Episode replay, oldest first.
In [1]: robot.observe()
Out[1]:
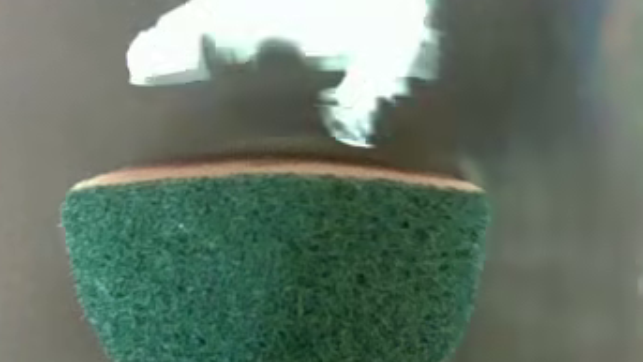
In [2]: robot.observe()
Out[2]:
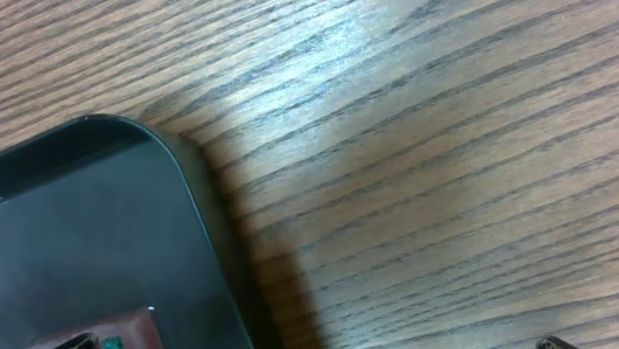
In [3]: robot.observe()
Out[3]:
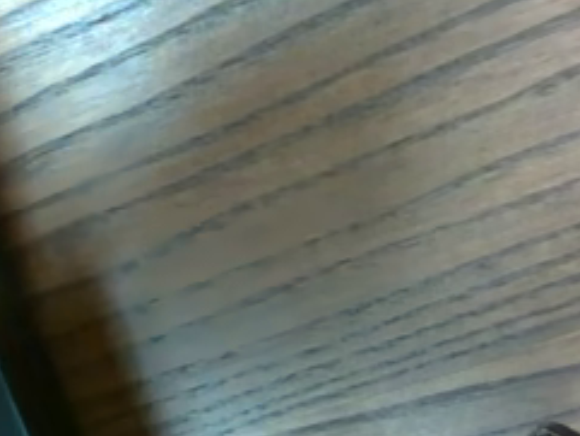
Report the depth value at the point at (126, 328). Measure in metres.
0.174 m

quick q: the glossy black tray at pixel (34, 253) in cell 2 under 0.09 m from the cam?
nope

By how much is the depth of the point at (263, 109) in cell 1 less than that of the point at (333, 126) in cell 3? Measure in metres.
0.064 m

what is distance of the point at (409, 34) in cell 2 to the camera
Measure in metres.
0.157 m

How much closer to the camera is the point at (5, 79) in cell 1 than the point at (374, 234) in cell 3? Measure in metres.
0.073 m

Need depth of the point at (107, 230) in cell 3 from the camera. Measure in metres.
0.168 m

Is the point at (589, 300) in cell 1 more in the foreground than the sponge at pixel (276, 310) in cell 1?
nope

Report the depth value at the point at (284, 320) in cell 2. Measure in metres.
0.177 m

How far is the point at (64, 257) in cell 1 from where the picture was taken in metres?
0.102 m

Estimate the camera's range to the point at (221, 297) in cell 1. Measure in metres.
0.077 m

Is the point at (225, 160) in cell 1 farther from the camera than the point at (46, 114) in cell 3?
nope

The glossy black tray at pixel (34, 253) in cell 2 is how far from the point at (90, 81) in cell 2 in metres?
0.075 m

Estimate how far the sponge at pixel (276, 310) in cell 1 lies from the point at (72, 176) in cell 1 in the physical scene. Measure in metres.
0.048 m

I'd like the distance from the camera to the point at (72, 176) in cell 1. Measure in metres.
0.102 m

